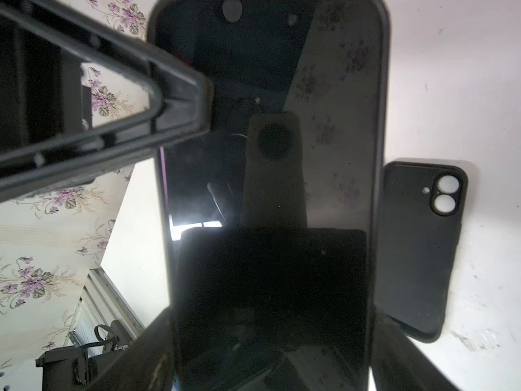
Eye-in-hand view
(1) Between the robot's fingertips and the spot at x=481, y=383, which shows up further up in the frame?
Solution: the robot's fingertips
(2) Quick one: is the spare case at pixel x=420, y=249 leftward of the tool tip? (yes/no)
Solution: no
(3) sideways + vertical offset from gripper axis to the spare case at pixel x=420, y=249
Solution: 144 mm right / 64 mm down
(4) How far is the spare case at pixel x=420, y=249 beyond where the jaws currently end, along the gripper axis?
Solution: 115 mm
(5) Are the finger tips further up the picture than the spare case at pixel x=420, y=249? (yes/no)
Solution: no
